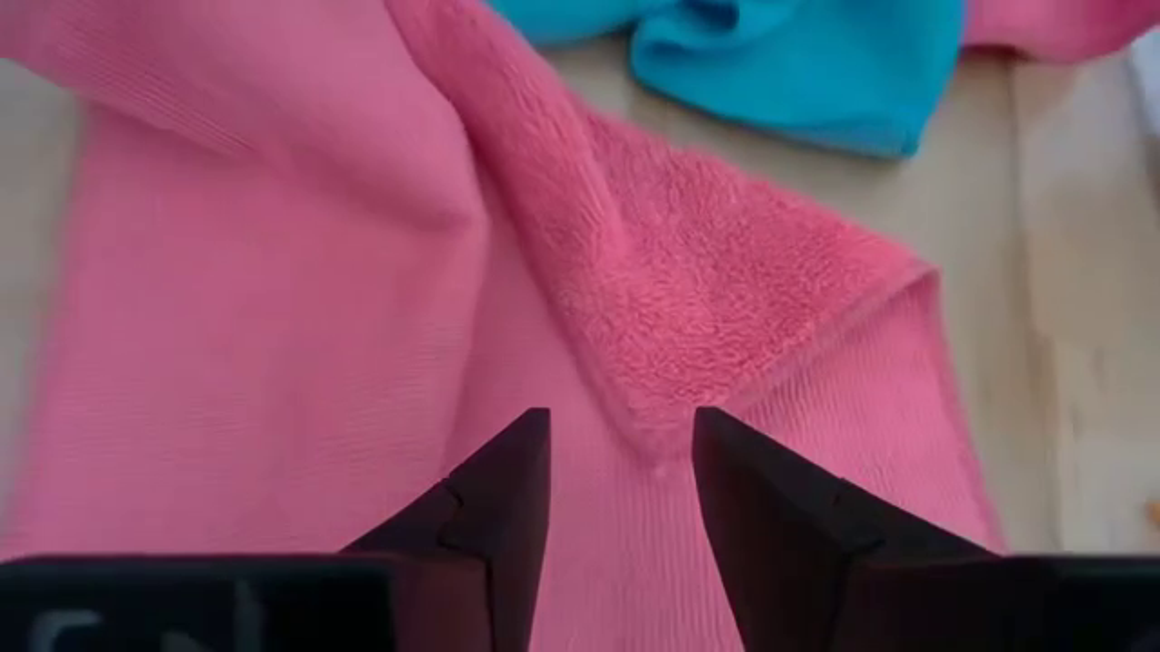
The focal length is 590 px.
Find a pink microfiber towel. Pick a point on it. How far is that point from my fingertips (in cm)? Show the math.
Where the fingertips would meet: at (635, 428), depth ≈ 10.9 cm
Pink microfiber towel: at (256, 326), depth ≈ 14.4 cm
Forward = object depth - fingertip depth = 14.4 - 10.9 = 3.5 cm
Right of the fingertips ≈ -8.9 cm
Down from the fingertips ≈ -1.9 cm
Distance = √(forward² + right² + down²) = √(3.5² + (-8.9)² + (-1.9)²) = 9.8 cm
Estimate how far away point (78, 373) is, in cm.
13.4
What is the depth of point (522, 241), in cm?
16.0
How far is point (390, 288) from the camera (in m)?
0.146
